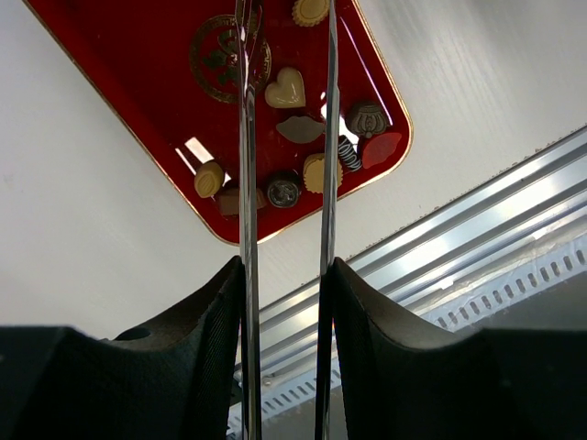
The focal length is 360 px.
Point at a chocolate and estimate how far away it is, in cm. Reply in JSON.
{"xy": [284, 188], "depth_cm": 26.5}
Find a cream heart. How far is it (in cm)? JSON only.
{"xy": [284, 93], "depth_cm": 23.8}
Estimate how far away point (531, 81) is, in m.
0.24
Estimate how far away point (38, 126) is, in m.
0.26
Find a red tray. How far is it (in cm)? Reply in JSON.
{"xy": [138, 49], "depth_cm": 23.6}
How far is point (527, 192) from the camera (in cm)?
28.5
